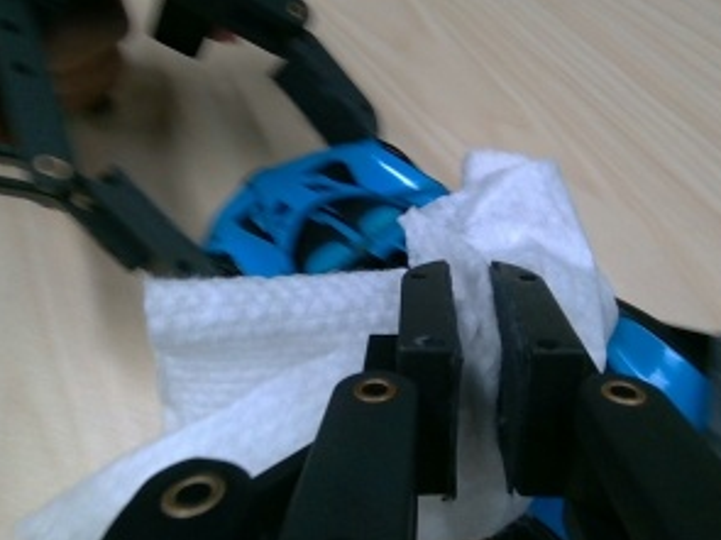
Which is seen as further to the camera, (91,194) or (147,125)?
(147,125)

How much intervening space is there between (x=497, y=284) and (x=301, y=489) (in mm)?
54

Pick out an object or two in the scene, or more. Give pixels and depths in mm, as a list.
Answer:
- wipe [265,340]: 108 mm
- car [314,213]: 151 mm

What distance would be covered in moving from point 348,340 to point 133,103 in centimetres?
16.5

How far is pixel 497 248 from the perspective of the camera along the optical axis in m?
0.112

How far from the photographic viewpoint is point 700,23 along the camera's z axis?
23.8 centimetres

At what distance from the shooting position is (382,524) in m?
0.048

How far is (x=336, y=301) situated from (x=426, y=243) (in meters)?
0.022

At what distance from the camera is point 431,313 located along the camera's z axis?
0.082 metres

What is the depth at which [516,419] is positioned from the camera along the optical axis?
7.4 centimetres

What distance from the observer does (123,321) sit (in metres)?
0.164

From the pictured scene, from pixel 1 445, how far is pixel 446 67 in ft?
0.665

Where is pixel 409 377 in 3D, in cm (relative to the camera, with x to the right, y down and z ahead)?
(0.7, 1.5, 7.3)

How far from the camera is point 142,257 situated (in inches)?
5.36

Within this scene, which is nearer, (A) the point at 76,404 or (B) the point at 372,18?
(A) the point at 76,404

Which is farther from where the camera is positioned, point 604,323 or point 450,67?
point 450,67

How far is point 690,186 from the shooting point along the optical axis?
0.179 m

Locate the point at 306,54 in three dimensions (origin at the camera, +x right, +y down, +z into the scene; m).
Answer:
(-0.016, -0.067, 0.167)
